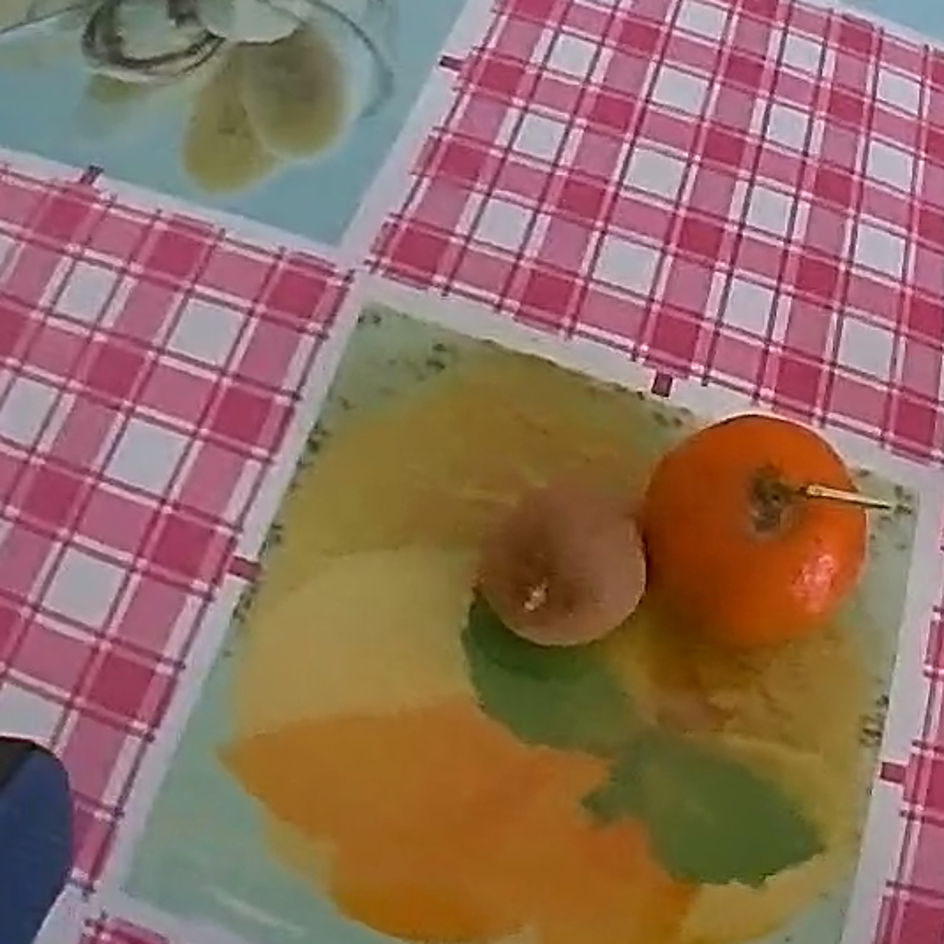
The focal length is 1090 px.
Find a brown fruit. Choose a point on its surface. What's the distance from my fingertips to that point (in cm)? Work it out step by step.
Where the fingertips would meet: at (510, 711), depth ≈ 13.1 cm
Brown fruit: at (558, 569), depth ≈ 16.5 cm
Forward = object depth - fingertip depth = 16.5 - 13.1 = 3.4 cm
Right of the fingertips ≈ 0.7 cm
Down from the fingertips ≈ -1.3 cm
Distance = √(forward² + right² + down²) = √(3.4² + 0.7² + (-1.3)²) = 3.7 cm
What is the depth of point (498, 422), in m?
0.199
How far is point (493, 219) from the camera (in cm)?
22.0
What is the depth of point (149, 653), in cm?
17.1
